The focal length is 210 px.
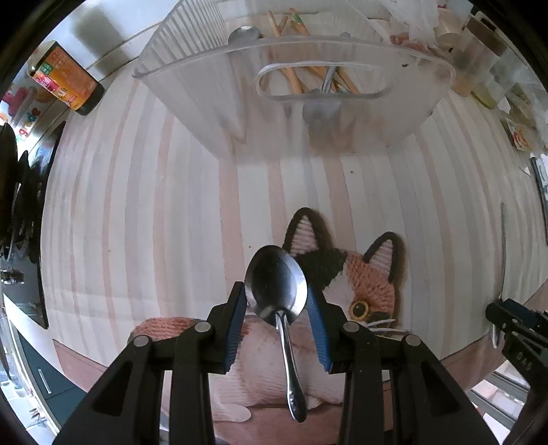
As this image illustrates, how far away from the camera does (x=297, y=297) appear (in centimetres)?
11.4

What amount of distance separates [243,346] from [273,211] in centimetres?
11.1

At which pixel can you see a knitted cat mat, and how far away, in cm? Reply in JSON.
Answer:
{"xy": [356, 284], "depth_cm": 15.6}

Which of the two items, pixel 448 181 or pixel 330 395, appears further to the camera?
pixel 448 181

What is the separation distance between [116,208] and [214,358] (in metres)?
0.198

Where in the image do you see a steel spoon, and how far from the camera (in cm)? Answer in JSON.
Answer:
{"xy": [278, 291], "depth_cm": 11.6}

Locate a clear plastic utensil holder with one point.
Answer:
(291, 103)

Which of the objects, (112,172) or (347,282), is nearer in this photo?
(347,282)

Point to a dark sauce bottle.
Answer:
(65, 79)

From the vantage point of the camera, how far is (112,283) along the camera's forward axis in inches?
6.55

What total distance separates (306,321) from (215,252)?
0.090 metres

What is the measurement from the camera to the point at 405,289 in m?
0.153

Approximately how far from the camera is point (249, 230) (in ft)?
0.536

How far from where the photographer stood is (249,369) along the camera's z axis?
0.147 metres

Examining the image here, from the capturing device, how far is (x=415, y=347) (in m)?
0.056

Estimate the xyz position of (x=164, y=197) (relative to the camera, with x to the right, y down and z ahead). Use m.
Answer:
(-0.100, -0.033, 0.172)

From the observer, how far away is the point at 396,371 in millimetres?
55

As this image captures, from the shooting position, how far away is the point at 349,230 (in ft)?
0.527

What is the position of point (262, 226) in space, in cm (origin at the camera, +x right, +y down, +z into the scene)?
(-0.9, -0.5, 16.3)

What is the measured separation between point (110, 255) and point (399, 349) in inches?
9.73
